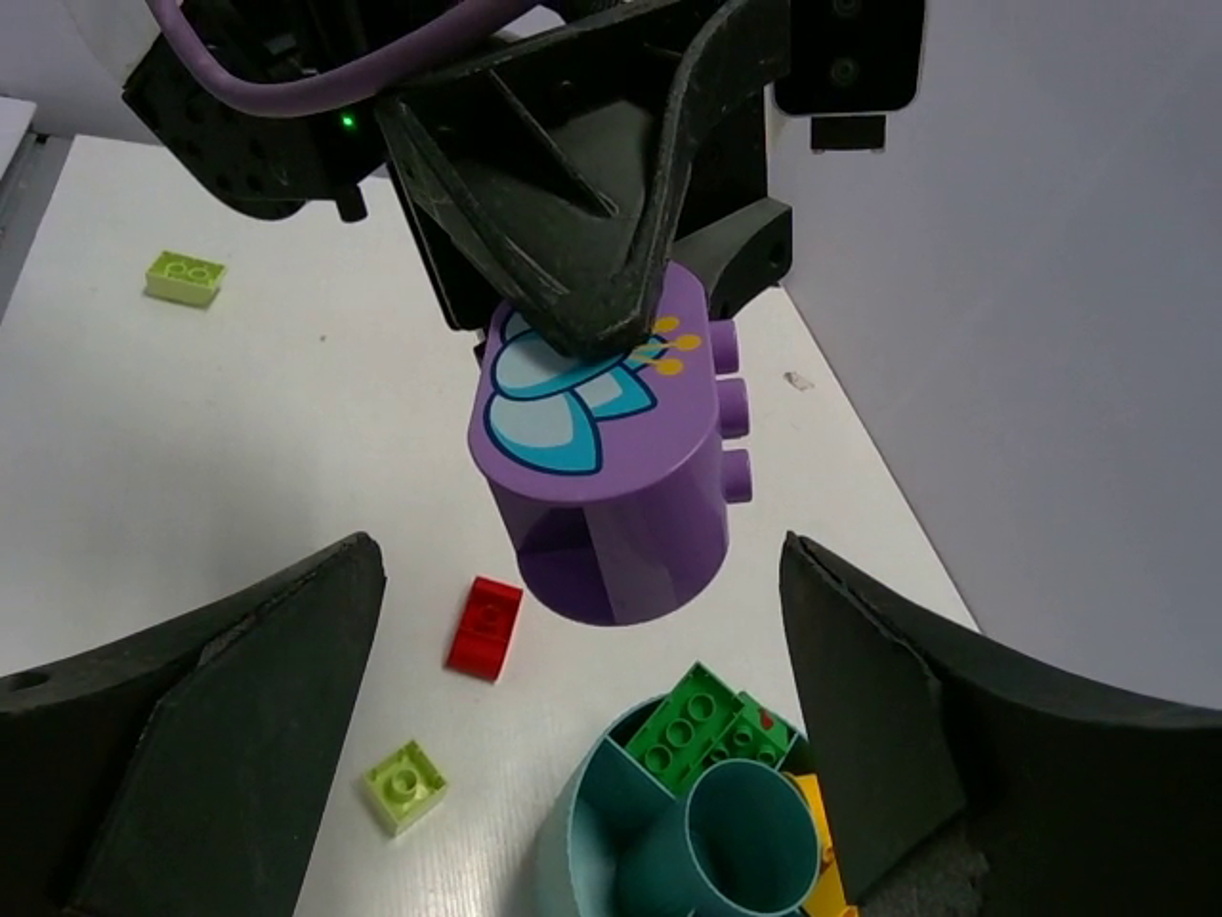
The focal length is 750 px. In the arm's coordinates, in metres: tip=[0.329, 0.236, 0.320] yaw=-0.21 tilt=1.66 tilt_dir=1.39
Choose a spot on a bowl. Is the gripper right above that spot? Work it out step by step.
Bowl: at (629, 795)
Where the gripper would land: (579, 553)
Error right in the image ~ 0.094 m
Error up in the image ~ 0.046 m (as if seen from straight overhead; perspective puts the point's pixel below the landing spot)
Image right, in the arm's axes = (cos(yaw), sin(yaw)) = (cos(-0.21), sin(-0.21)) = (0.978, -0.208)
Image up, in the arm's axes = (-sin(yaw), cos(yaw)) = (0.208, 0.978)
Move = error right * image right + error up * image up = 0.094 * (0.978, -0.208) + 0.046 * (0.208, 0.978) = (0.102, 0.025) m
New position = tip + move = (0.329, 0.236) + (0.102, 0.025) = (0.431, 0.261) m
Distance to move = sqrt(0.102**2 + 0.025**2) = 0.105 m
Lined up (within 0.02 m)? 0.105 >= 0.02, so no
